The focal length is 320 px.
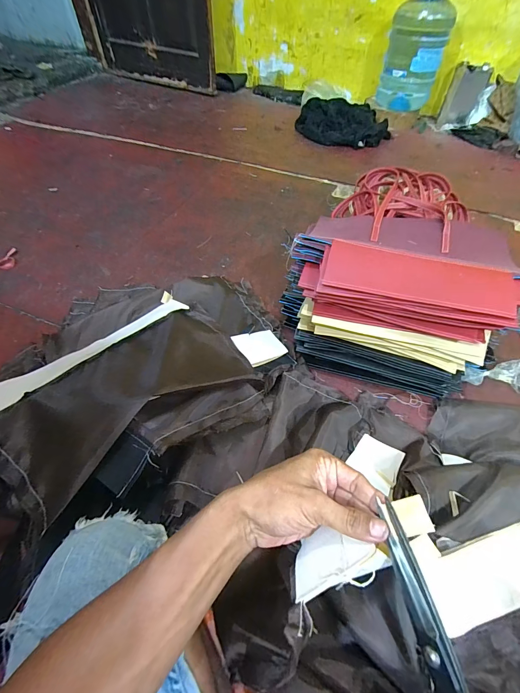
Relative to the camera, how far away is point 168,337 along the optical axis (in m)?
0.610

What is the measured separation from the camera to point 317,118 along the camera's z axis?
1.658 meters

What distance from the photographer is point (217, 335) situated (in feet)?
2.174

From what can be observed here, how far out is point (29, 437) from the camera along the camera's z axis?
48.0 cm

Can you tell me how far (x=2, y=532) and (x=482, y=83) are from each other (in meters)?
2.758

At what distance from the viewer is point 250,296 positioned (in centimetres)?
83.2

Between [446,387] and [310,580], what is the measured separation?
1.722ft

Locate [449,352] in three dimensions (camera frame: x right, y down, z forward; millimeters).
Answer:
(340, 11, 577)

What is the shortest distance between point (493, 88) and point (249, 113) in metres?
1.344

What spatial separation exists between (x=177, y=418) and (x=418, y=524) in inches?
13.18

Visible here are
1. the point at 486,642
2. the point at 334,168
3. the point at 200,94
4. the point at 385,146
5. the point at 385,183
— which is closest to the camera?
the point at 486,642

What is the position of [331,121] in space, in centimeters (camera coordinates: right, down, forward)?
(36.5, -114.4, 162.7)

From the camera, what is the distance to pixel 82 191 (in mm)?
1226

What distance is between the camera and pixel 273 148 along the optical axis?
5.180 feet

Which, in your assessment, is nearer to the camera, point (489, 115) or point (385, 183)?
point (385, 183)

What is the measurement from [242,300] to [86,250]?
0.545 m

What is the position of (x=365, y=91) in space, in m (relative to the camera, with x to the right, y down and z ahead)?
(0.689, -1.676, 2.103)

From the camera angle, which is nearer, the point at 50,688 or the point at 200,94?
the point at 50,688

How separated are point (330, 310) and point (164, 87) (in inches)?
94.89

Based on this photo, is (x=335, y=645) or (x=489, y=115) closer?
(x=335, y=645)

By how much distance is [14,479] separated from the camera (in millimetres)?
462

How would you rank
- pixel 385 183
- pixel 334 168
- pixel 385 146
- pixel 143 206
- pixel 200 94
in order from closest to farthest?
pixel 385 183, pixel 143 206, pixel 334 168, pixel 385 146, pixel 200 94

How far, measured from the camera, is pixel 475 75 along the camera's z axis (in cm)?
179.9
